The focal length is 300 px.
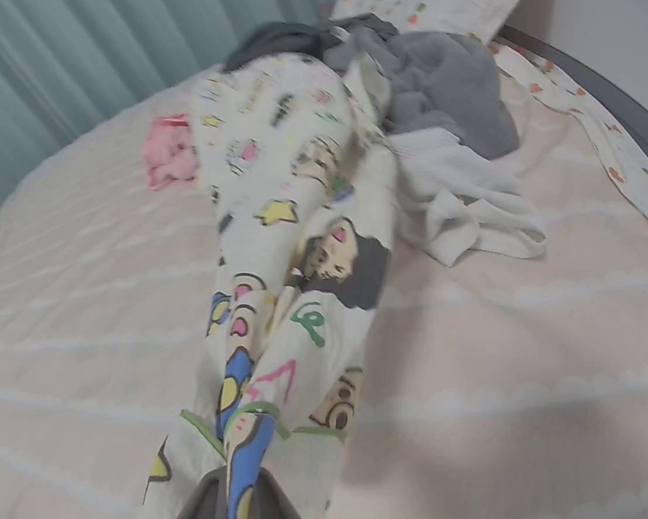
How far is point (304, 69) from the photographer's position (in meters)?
0.28

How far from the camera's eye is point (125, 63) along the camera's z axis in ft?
3.55

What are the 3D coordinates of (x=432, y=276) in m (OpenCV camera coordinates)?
(0.082, 0.011, 0.236)

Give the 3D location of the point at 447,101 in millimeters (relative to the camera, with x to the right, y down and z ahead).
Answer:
(124, -150, 285)

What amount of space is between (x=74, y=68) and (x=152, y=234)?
55.29 inches

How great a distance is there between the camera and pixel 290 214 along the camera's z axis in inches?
5.93

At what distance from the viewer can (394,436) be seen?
0.553 ft

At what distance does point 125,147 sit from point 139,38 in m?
0.81

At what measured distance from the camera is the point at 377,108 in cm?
26.2

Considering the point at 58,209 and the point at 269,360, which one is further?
the point at 58,209

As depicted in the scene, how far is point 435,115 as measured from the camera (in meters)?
0.27

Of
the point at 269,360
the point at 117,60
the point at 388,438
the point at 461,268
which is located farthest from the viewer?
the point at 117,60

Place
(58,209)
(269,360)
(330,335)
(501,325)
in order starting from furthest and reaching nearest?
(58,209) > (501,325) > (330,335) > (269,360)

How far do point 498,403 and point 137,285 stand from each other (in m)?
0.35

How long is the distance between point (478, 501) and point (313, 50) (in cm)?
53.2

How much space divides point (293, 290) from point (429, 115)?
23.8 centimetres

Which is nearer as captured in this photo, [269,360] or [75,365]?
[269,360]

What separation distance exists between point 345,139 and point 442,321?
0.14 meters

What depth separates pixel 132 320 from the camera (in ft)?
0.88

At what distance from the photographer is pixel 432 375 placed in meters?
0.19

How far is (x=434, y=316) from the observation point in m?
0.21

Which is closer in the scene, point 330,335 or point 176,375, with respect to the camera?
point 330,335

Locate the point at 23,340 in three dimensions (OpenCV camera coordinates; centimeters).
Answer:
(-43.3, 10.5, 28.8)
